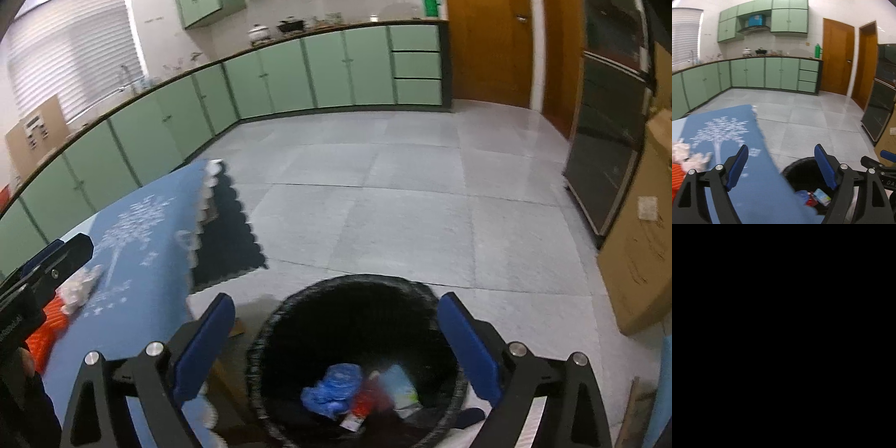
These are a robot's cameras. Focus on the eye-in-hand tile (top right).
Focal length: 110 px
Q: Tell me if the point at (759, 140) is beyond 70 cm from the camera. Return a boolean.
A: False
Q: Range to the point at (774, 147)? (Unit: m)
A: 0.901
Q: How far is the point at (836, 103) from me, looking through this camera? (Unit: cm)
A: 189.2
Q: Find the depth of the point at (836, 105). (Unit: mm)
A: 1822
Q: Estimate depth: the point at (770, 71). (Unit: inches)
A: 82.7
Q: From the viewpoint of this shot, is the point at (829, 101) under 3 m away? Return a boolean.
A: True
